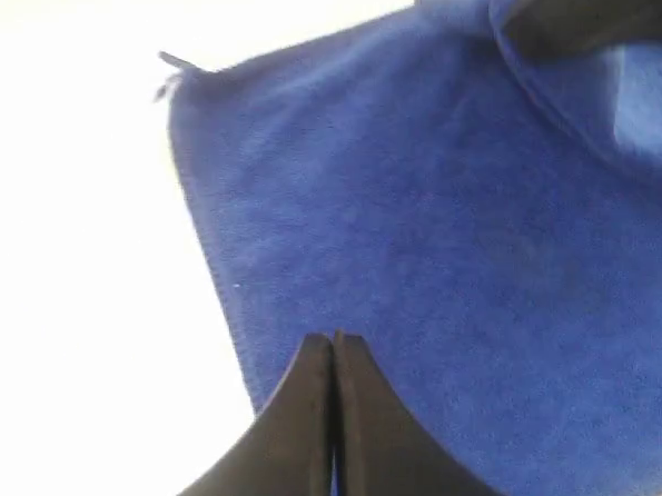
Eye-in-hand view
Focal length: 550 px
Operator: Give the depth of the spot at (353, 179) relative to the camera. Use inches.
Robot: 12.1
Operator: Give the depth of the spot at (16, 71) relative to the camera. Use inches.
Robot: 13.5
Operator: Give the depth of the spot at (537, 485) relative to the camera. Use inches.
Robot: 9.9
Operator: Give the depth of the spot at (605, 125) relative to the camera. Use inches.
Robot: 11.9
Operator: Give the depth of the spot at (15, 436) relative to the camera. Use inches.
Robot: 10.5
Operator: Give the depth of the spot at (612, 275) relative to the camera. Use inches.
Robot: 11.3
